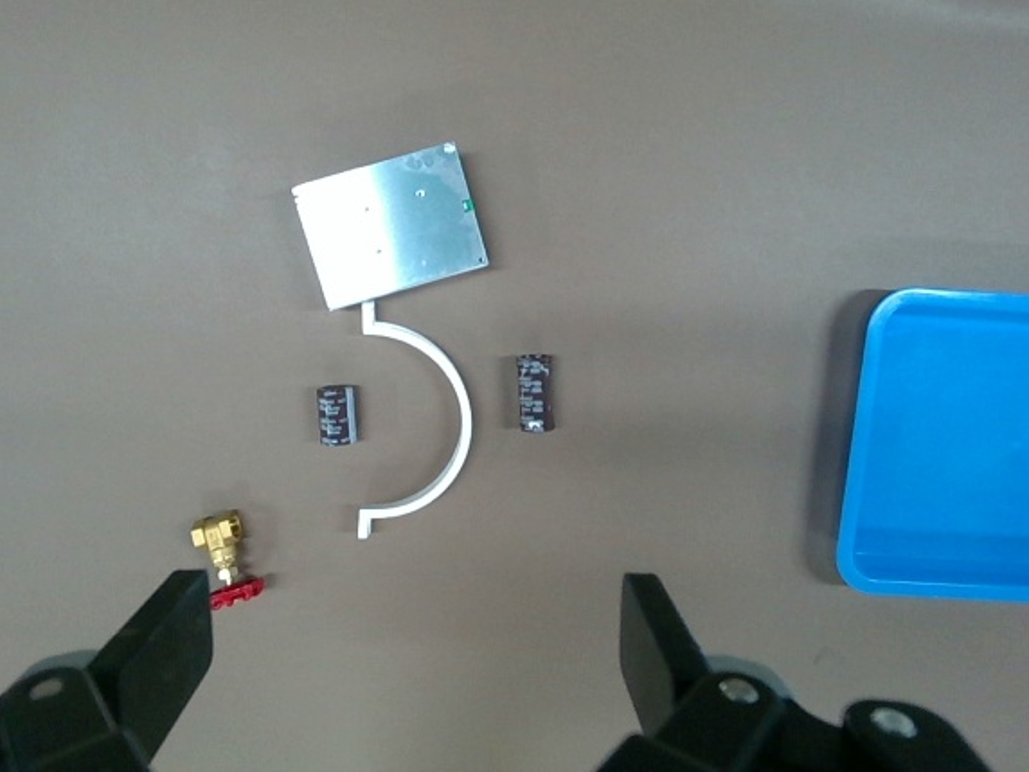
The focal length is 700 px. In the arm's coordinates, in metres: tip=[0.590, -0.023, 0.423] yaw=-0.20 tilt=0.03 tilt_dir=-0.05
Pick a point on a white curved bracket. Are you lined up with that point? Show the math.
White curved bracket: pixel (378, 330)
Going straight down, the gripper lands at: (432, 379)
Gap right in the image ~ -0.042 m
Gap up in the image ~ 0.045 m
Image right, in the arm's axes = (cos(yaw), sin(yaw)) = (cos(-0.20), sin(-0.20)) = (0.980, -0.199)
Image up, in the arm's axes = (-sin(yaw), cos(yaw)) = (0.199, 0.980)
Move = gap right * image right + gap up * image up = -0.042 * (0.980, -0.199) + 0.045 * (0.199, 0.980) = (-0.032, 0.052) m
New position = tip + move = (0.590, -0.023) + (-0.032, 0.052) = (0.558, 0.029) m
Length of the move = sqrt((-0.032)**2 + 0.052**2) = 0.061 m
Lined up (within 0.02 m)? 0.061 >= 0.02, so no
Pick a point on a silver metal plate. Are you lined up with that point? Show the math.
Silver metal plate: pixel (391, 227)
Going straight down, the gripper lands at: (432, 379)
Gap right in the image ~ -0.028 m
Gap up in the image ~ 0.124 m
Image right, in the arm's axes = (cos(yaw), sin(yaw)) = (cos(-0.20), sin(-0.20)) = (0.980, -0.199)
Image up, in the arm's axes = (-sin(yaw), cos(yaw)) = (0.199, 0.980)
Move = gap right * image right + gap up * image up = -0.028 * (0.980, -0.199) + 0.124 * (0.199, 0.980) = (-0.003, 0.127) m
New position = tip + move = (0.590, -0.023) + (-0.003, 0.127) = (0.587, 0.104) m
Length of the move = sqrt((-0.003)**2 + 0.127**2) = 0.127 m
Lined up (within 0.02 m)? 0.127 >= 0.02, so no
